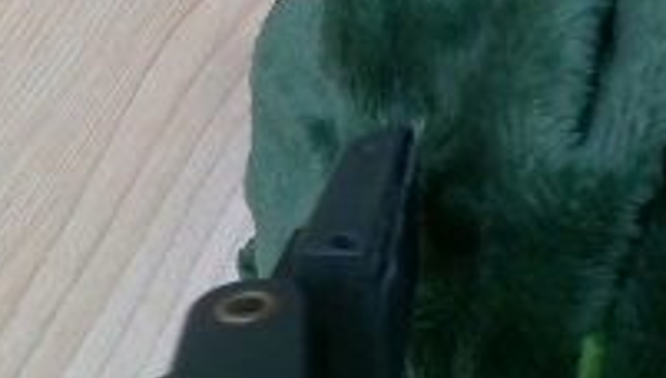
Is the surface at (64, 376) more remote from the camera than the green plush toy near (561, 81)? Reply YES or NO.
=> YES
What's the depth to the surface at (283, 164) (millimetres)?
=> 160 mm
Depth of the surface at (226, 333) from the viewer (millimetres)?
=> 69 mm
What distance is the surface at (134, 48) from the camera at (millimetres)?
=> 216 mm
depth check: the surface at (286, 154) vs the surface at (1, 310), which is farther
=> The surface at (1, 310)
